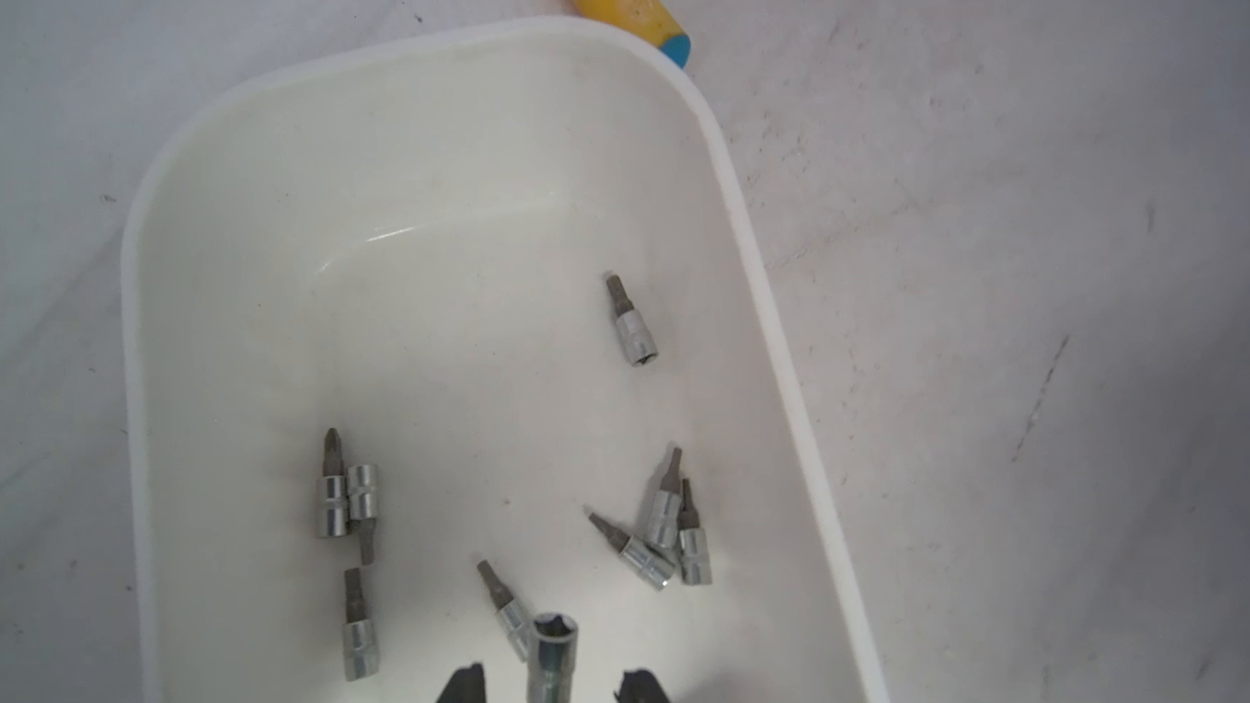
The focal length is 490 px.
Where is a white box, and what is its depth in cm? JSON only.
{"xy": [403, 145], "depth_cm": 16.4}
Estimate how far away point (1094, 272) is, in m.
0.19
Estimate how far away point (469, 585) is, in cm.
17.5
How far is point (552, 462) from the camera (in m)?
0.18
